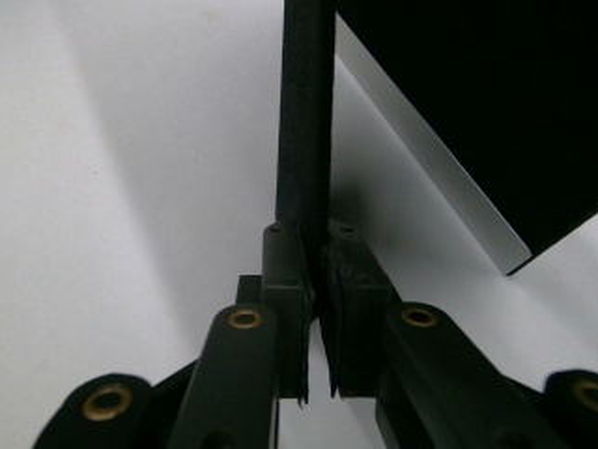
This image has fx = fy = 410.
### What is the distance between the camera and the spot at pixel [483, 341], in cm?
14.1 centimeters

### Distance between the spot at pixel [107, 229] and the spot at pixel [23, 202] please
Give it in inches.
1.5 inches

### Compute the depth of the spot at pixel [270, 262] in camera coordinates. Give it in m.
0.085 meters

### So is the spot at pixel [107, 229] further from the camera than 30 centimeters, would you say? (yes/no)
no

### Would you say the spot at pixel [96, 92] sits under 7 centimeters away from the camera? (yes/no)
no

